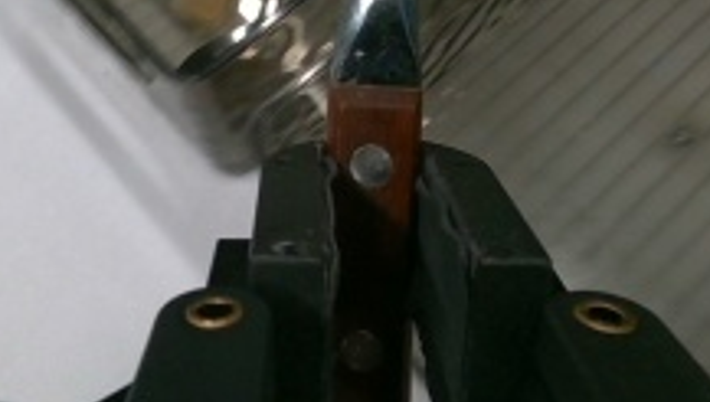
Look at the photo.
Between the spot at (551, 344) and the spot at (122, 240), the one that lies farther from the camera is the spot at (122, 240).
Between the spot at (407, 197) and the spot at (40, 34), the lens is nearest to the spot at (407, 197).
The distance from the camera to the spot at (426, 194) is 9.1 cm.
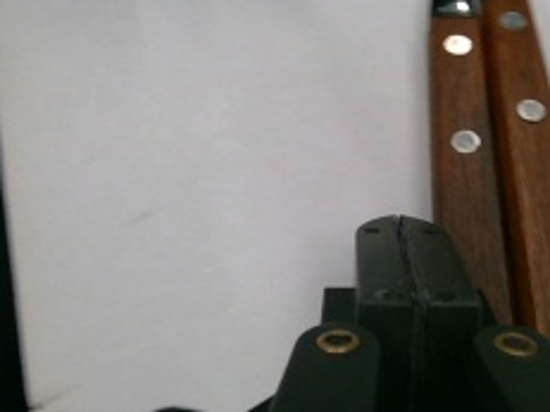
Between the spot at (79, 348) and the spot at (122, 132), the one that lies farther from the camera is the spot at (122, 132).
Between the spot at (267, 365) and the spot at (465, 15), the lens is nearest to the spot at (267, 365).
The distance from the camera to the spot at (463, 82) is 11.9 cm.
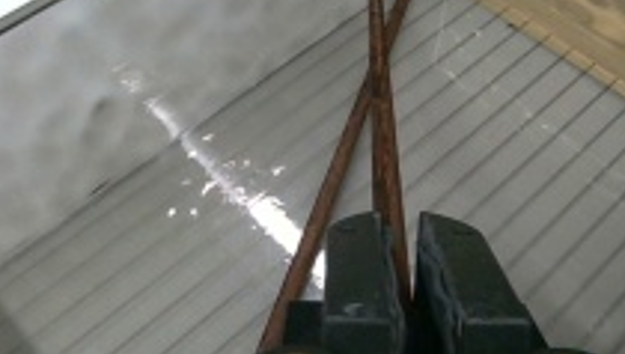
Between the spot at (430, 313) and the spot at (245, 135), the one that lies farther from the camera is the spot at (245, 135).
Between the spot at (450, 102) and the spot at (1, 230), the lens is nearest to the spot at (1, 230).
The distance from the camera to the spot at (293, 248) is 20.4 cm.
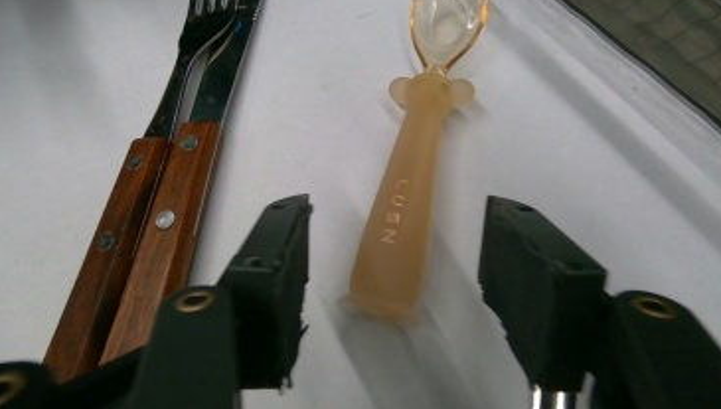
Between the spot at (510, 317) and the spot at (24, 238), the one that lies farther from the camera is the spot at (24, 238).
Between the spot at (141, 232) and the spot at (463, 64), the lens is nearest to the spot at (141, 232).
The distance from the camera to the spot at (690, 374) is 5.3 cm.
